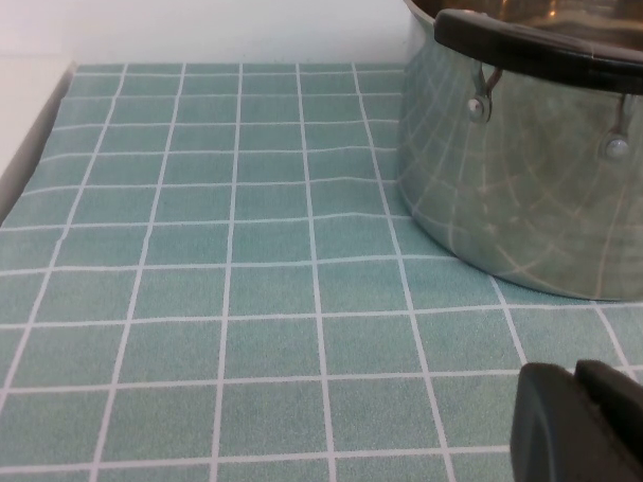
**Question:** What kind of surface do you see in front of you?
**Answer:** A pale green surface with a white grid

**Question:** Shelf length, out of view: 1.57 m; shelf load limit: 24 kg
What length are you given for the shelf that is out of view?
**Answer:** 1.57 m

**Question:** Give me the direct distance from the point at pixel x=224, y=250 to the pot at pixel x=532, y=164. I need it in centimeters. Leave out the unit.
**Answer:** 17.2

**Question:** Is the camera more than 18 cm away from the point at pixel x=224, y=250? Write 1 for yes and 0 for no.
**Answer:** 1

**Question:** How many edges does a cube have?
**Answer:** 12 edges

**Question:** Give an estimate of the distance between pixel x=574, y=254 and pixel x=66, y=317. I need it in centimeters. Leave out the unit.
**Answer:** 25.6

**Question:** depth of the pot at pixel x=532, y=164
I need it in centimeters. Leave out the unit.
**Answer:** 29.6

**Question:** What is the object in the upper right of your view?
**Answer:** It looks like a large metal pot with a thick dark handle.

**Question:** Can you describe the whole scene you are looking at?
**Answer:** A pale green surface marked with white grid lines fills most of the view. A shiny, rounded metal vessel with a dark handle stands at the upper right, partly cut off by the edge of the picture. A dark shape, probably part of the gripper, shows in the lower right corner.

